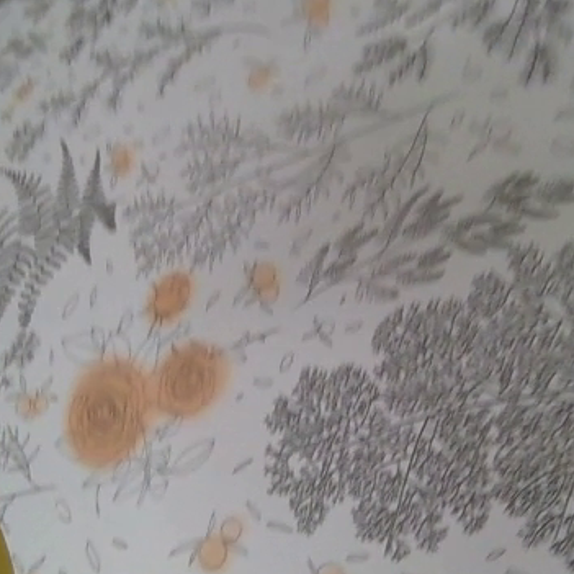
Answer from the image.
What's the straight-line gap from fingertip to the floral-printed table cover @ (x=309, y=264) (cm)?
16.9 cm
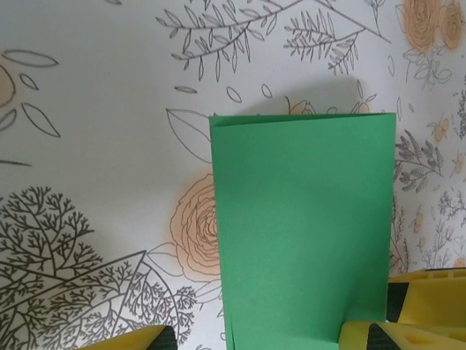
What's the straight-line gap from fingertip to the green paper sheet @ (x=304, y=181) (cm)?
6.5 cm
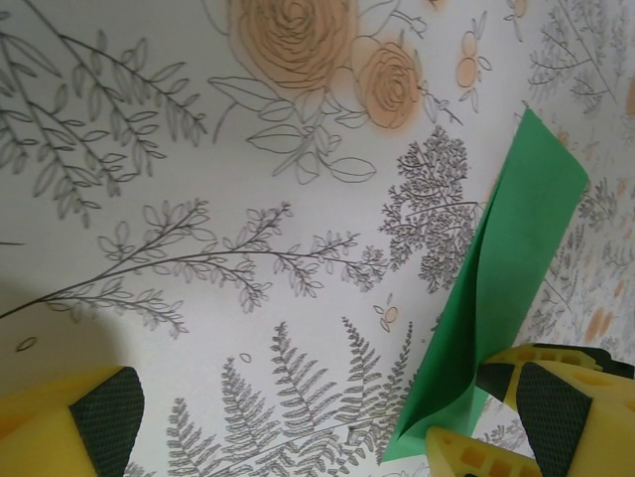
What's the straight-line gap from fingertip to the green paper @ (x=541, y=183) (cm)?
18.5 cm
